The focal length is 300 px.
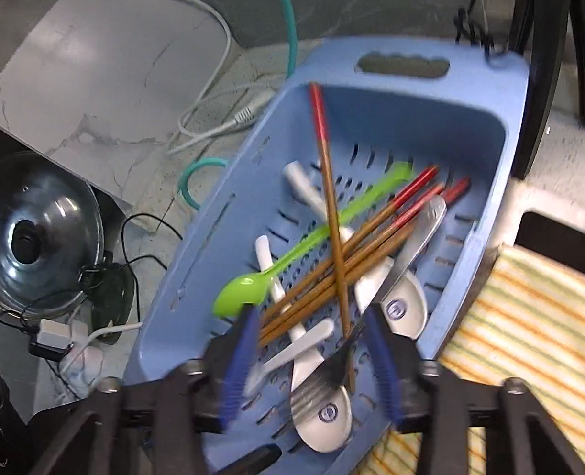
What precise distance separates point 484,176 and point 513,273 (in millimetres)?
77

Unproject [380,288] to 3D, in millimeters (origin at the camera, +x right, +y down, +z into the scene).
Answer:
(58, 34, 187)

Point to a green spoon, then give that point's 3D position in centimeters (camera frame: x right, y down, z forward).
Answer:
(295, 253), at (0.2, 1.3, 23.5)

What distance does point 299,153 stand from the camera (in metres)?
0.25

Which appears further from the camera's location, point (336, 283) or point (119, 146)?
point (119, 146)

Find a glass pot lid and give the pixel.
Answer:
(32,237)

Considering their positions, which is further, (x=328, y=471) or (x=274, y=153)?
(x=274, y=153)

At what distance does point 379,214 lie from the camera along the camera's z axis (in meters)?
0.21

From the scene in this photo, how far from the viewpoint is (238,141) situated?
37.9 centimetres

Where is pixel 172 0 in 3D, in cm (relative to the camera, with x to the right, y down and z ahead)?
(-17.2, -32.3, 28.4)

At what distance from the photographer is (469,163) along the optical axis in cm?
17.8

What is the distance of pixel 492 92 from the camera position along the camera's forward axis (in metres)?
0.13

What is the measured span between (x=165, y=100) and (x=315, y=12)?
23.0 cm

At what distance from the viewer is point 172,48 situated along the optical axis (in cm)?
32.3

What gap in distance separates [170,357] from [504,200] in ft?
0.97

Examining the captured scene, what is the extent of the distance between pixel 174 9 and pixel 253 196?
316 mm

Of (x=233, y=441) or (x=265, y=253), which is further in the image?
(x=265, y=253)

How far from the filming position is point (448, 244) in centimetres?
18.7

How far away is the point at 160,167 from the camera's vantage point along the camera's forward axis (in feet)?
1.26
